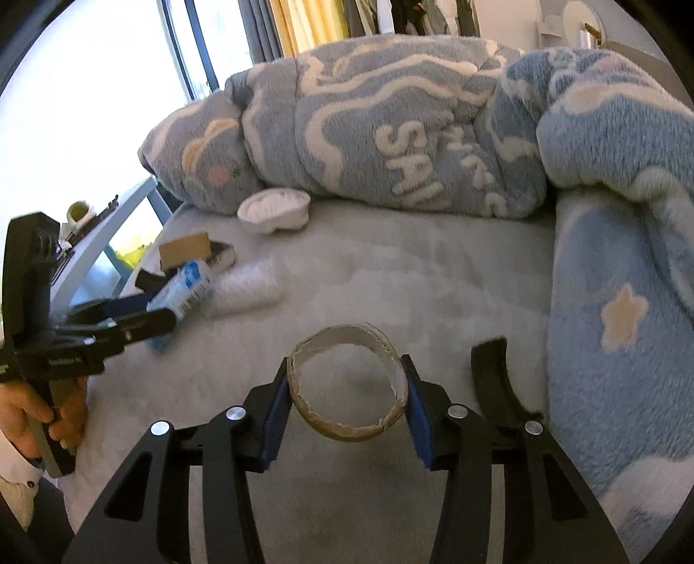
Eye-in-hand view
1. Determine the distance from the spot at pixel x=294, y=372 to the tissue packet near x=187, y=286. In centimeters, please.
11.4
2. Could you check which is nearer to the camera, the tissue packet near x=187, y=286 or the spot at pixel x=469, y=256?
tissue packet near x=187, y=286
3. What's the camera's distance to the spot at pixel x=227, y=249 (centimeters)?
22.8
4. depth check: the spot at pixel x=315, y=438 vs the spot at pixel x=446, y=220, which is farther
spot at pixel x=446, y=220
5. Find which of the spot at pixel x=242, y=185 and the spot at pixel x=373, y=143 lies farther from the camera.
spot at pixel x=242, y=185
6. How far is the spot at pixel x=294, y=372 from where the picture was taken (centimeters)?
10.4
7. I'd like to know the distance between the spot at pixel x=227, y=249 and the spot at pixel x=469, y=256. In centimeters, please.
21.3
